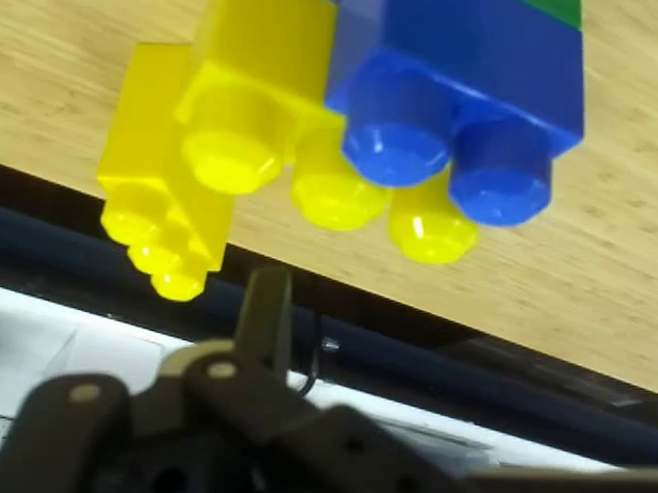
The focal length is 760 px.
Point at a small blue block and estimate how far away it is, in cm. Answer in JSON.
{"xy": [454, 77], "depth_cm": 17.9}
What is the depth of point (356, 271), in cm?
57.9
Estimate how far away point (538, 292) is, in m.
0.558
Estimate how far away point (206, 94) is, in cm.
19.1
